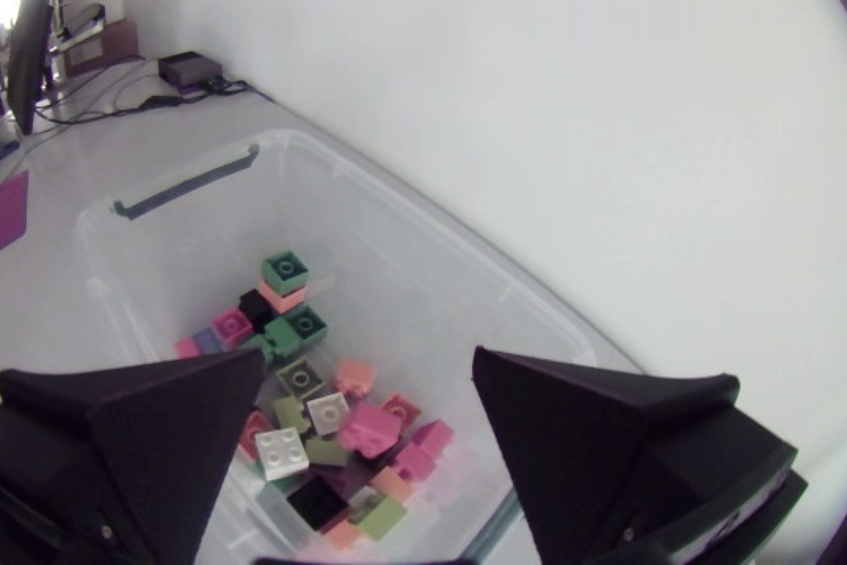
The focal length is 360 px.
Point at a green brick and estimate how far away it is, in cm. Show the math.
Position in the image: (284, 272)
Endpoints: (265, 282), (301, 264)
Apparent size = √((301 − 265)² + (282 − 264)²) = 40 px
Actual size ≈ 3.8 cm
Distance = focal length × actual size ÷ apparent size = 360 × 3.8 ÷ 40 = 34.2 cm
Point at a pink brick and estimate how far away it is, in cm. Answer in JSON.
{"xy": [372, 426], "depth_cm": 20.8}
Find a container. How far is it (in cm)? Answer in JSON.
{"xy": [421, 295], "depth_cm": 24.1}
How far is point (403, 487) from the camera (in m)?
0.23
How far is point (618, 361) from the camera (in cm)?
38.2
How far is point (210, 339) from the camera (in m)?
0.29
